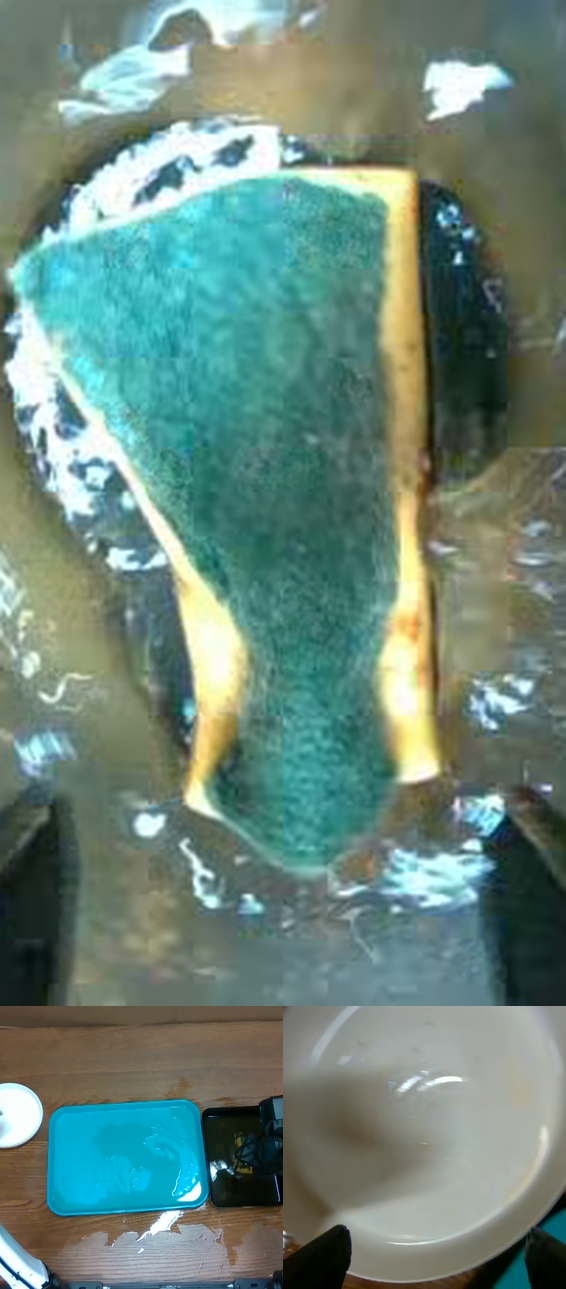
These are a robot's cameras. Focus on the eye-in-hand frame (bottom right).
### Along the gripper's forward direction, how far do the fingertips have left to the plate near (420, 1124) (mm)?
75

### Gripper-to-plate near (420, 1124) alignment offset, please. I need it in mm.
10 left, 17 up

